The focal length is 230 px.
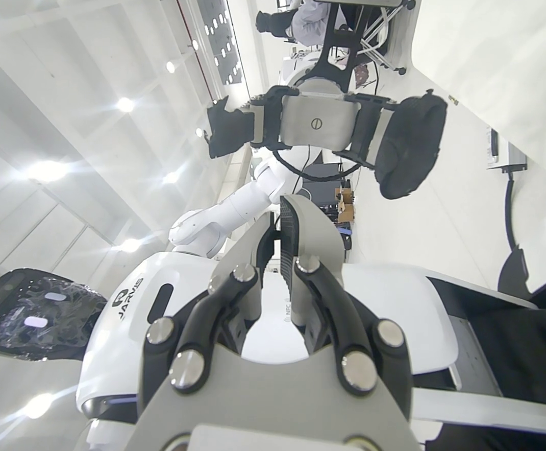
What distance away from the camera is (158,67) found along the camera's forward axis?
509.3 centimetres

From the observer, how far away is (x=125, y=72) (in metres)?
4.50

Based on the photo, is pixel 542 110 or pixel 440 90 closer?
pixel 542 110

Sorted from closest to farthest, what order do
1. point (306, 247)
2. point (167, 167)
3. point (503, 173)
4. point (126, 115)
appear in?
1. point (306, 247)
2. point (503, 173)
3. point (126, 115)
4. point (167, 167)

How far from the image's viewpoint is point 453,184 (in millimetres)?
1449

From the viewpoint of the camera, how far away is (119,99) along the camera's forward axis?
4479 mm

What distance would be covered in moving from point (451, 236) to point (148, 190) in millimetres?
5595

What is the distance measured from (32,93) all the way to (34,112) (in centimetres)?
26.9

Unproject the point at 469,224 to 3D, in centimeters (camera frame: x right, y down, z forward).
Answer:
(117.1, -1.0, 133.6)

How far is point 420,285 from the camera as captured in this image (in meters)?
0.38

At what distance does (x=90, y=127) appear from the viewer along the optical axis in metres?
4.14

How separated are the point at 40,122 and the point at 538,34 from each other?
216.06 inches

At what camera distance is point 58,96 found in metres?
3.70

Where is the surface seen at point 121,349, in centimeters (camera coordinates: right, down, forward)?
(-23.2, 18.8, 37.1)

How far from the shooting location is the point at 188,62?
19.120 feet

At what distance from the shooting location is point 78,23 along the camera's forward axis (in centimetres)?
372.1

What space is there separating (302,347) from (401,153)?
0.33m

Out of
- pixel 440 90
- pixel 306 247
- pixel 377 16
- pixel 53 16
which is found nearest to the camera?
pixel 306 247

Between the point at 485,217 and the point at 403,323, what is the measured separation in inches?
50.92

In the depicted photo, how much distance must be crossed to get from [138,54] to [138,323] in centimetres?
631.9

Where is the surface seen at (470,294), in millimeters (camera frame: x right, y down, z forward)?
(431, 148, 502)

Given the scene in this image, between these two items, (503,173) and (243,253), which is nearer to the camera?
(243,253)
